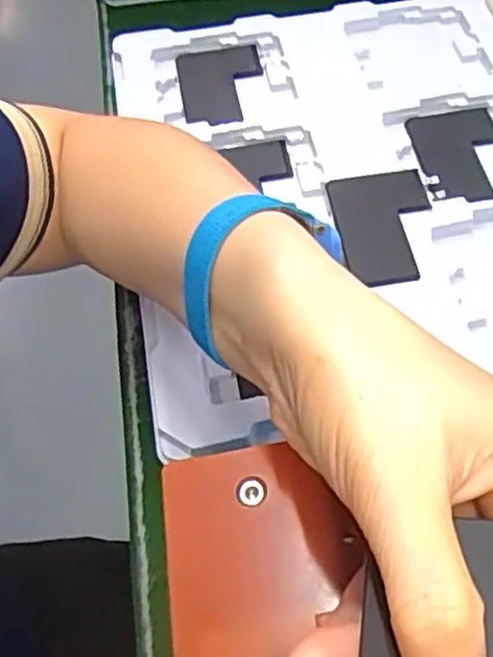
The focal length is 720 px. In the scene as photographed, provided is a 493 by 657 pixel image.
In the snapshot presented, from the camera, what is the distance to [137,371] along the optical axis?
395mm

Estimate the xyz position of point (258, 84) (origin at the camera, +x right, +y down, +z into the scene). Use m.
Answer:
(0.009, -0.171, 0.492)

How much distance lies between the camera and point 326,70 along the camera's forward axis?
49.1cm

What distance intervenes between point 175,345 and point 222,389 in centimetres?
3.3

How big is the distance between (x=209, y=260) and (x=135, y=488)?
15.5cm

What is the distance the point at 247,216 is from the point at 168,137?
0.312 ft

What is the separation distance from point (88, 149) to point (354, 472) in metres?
0.230

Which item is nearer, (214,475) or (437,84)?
(214,475)

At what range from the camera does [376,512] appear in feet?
0.534

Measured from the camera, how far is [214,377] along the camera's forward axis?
0.377 meters

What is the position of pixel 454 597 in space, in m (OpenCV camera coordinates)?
(0.044, 0.056, 0.151)

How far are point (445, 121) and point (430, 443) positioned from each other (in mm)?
348

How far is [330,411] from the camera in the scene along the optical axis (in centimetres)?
17.7

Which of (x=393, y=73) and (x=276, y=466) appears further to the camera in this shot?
(x=393, y=73)

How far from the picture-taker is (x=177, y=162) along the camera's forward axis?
0.978 ft

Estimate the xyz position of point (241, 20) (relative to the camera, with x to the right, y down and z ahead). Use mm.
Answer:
(-3, -221, 502)

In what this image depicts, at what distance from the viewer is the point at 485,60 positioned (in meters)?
0.478

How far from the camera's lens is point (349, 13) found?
0.504 metres

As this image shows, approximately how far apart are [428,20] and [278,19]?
0.371 ft

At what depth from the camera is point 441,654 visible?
150 mm
